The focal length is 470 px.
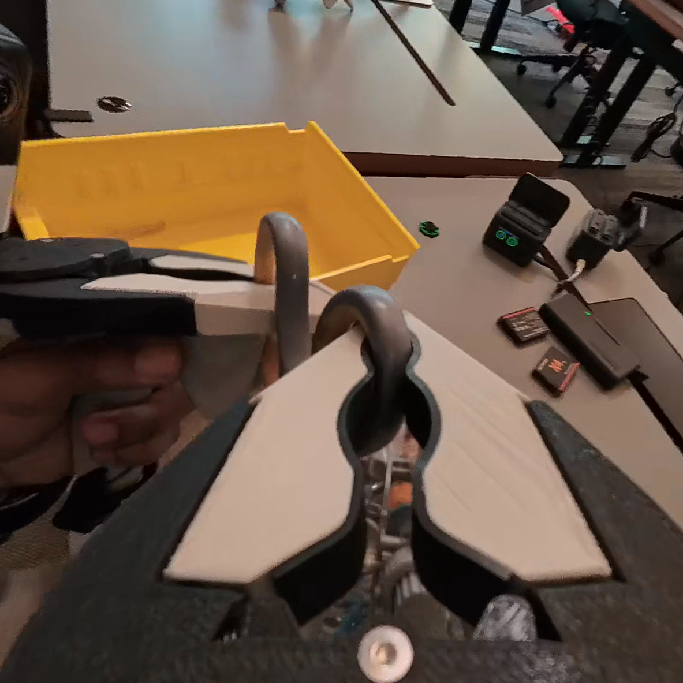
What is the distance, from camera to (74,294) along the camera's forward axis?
172mm

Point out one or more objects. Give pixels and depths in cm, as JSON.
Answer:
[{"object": "yellow bin", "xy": [205, 191], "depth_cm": 52.9}, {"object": "grey table", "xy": [475, 287], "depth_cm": 57.8}]

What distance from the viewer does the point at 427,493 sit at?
7.4 cm

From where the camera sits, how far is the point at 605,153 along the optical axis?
8.189 feet

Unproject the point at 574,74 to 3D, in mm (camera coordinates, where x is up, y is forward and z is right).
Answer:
(1613, 2735, 1440)

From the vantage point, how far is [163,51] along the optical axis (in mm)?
722

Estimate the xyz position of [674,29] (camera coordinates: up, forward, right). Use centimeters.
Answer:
(108.7, 153.7, 118.0)

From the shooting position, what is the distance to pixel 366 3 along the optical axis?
1.017 meters

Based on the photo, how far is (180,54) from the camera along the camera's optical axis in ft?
2.393

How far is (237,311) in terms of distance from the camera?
0.180 meters

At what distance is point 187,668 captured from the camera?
0.052m

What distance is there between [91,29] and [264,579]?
86.1 centimetres
